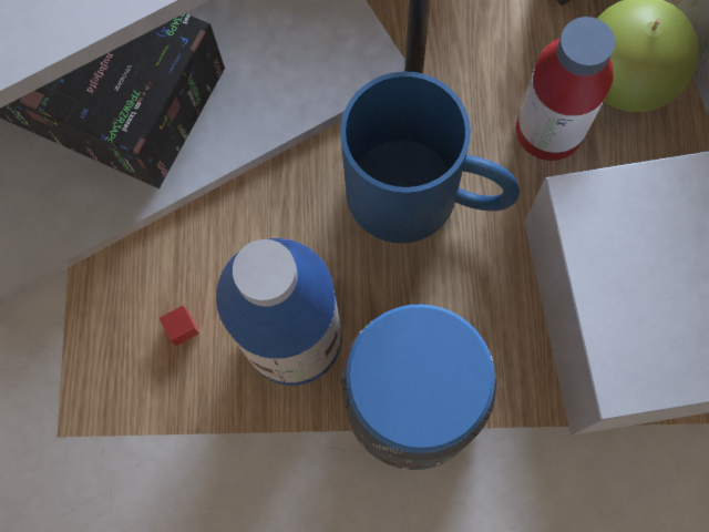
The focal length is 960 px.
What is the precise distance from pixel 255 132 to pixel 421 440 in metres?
0.254

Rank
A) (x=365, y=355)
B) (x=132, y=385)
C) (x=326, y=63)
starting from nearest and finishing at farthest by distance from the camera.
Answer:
(x=365, y=355), (x=132, y=385), (x=326, y=63)

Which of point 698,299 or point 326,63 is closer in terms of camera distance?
point 698,299

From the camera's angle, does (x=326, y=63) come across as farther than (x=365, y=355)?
Yes

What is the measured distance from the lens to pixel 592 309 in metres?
0.531

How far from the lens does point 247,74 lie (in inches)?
25.74

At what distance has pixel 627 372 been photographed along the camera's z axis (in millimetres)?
521

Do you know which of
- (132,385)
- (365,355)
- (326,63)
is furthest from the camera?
(326,63)

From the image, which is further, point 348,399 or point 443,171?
point 443,171

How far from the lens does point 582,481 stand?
0.589 meters

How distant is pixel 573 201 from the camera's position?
54.8cm

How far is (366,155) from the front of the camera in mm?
645

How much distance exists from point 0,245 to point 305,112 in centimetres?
21.8

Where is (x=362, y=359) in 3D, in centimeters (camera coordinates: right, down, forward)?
(0.4, 4.9, 50.4)

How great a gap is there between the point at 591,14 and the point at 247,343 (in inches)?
14.07

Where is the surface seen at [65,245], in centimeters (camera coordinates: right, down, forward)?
(-18.8, -1.3, 62.4)

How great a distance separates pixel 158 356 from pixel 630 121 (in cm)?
35.2

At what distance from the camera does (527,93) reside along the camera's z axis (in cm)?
60.0

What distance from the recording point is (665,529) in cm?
58.1

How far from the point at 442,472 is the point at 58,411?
0.806 feet

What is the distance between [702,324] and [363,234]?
221 millimetres

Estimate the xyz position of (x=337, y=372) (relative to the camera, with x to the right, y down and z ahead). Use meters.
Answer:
(-0.011, 0.068, 0.610)

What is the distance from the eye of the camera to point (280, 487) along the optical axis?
0.593 meters
